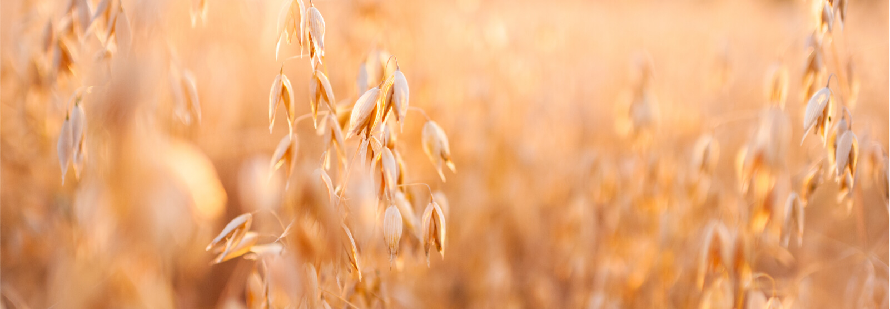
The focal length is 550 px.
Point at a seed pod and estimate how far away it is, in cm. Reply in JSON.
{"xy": [78, 137], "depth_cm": 15.6}
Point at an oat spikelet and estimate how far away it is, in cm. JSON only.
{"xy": [846, 166], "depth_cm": 18.6}
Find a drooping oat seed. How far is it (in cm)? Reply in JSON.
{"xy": [65, 146], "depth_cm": 15.9}
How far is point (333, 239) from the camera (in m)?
0.14
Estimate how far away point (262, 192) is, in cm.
16.3
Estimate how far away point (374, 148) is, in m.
0.14
